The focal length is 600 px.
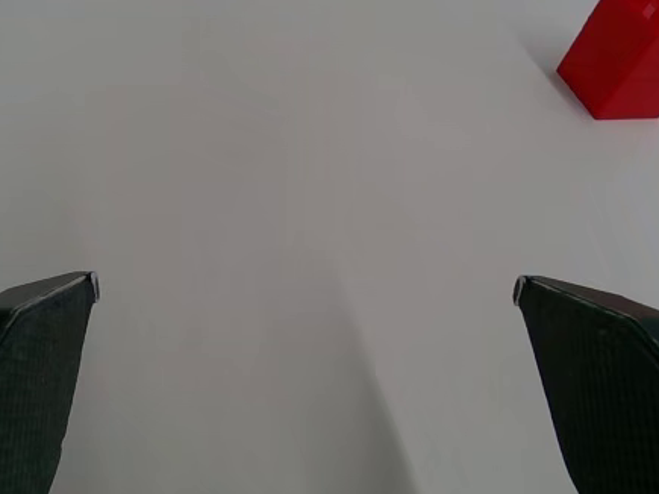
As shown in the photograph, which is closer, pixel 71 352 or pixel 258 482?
pixel 71 352

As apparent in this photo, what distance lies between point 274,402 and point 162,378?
25 mm

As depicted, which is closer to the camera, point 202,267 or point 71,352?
point 71,352

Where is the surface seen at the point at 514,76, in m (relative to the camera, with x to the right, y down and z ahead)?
(0.073, -0.068, 0.246)

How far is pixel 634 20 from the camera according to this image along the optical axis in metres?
0.22

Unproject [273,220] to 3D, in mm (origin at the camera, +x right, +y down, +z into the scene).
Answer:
(-16, -7, 165)

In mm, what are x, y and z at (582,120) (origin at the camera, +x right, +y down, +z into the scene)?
(96, -48, 236)

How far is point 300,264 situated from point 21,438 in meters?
0.10

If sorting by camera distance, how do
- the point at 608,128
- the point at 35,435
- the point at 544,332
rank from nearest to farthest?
the point at 35,435 < the point at 544,332 < the point at 608,128

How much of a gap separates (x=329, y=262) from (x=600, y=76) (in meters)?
0.14

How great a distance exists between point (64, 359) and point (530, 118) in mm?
195

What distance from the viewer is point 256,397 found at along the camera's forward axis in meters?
0.13

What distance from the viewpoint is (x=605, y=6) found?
0.23 meters

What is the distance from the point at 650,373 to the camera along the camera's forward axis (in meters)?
0.07

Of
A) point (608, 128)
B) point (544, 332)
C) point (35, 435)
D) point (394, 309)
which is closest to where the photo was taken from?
point (35, 435)

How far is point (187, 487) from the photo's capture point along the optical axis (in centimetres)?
11.2

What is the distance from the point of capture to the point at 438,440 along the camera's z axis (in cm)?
13.3

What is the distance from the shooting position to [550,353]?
92mm

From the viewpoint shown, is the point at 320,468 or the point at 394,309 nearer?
the point at 320,468

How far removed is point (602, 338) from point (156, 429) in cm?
8.3

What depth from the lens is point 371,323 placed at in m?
0.15

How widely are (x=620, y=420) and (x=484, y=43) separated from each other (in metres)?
0.21

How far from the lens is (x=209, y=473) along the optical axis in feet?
0.38
